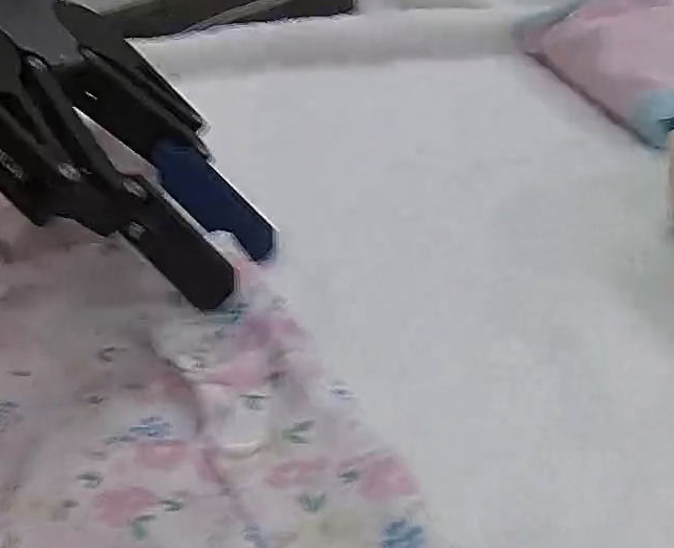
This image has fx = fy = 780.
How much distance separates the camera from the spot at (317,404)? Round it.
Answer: That's 22 cm.
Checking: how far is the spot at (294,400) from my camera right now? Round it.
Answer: Its depth is about 22 cm.
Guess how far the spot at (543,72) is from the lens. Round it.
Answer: Approximately 46 cm.
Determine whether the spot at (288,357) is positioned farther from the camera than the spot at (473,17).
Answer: no
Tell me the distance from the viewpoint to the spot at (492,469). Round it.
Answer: Its depth is about 20 cm.
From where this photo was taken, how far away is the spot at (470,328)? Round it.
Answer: 25 cm from the camera.
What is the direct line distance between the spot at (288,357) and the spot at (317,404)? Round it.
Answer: They're about 2 cm apart.
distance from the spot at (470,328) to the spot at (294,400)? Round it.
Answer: Approximately 6 cm.
